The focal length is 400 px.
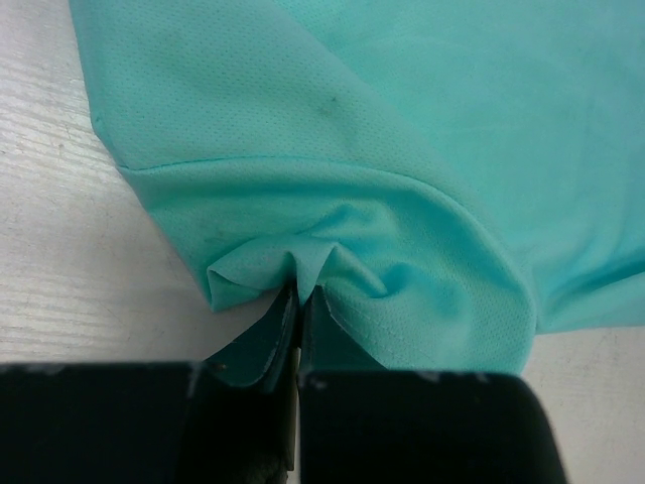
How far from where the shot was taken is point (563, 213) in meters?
0.215

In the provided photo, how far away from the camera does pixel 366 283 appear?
0.159m

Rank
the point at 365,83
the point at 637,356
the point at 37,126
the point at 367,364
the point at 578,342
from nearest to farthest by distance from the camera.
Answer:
the point at 367,364 → the point at 37,126 → the point at 365,83 → the point at 578,342 → the point at 637,356

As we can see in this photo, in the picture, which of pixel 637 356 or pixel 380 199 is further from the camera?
pixel 637 356

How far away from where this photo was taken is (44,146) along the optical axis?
116mm

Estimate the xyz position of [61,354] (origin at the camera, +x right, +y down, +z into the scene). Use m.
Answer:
(-0.081, 0.034, 0.122)

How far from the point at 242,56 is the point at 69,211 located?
0.074m

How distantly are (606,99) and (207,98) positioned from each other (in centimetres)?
22.0

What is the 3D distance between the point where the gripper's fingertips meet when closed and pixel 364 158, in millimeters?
55

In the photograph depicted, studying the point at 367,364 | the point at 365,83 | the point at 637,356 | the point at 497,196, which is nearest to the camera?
the point at 367,364

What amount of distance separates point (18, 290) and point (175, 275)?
1.76 inches

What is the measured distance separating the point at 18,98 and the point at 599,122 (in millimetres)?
267

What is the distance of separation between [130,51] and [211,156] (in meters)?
0.039

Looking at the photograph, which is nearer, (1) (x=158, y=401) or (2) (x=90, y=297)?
(1) (x=158, y=401)

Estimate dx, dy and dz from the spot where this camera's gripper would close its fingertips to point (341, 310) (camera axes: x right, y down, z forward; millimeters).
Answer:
(13, 8, 5)

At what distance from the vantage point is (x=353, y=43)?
0.157 meters

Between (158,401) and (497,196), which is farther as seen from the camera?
(497,196)

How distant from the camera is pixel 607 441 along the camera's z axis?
25.4 centimetres

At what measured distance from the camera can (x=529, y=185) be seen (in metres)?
0.204

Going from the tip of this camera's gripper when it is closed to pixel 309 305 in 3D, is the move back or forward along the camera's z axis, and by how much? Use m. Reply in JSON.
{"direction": "back", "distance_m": 0.032}

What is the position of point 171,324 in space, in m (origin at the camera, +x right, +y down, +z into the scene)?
(-0.051, 0.027, 0.136)

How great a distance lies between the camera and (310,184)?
14.4 cm

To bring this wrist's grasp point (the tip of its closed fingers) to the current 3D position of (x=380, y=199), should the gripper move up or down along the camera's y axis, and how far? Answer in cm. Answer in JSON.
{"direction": "up", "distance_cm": 3.6}

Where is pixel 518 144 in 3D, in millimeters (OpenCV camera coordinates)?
(100, -52, 199)

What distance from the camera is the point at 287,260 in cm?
14.0

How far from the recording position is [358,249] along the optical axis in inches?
6.24
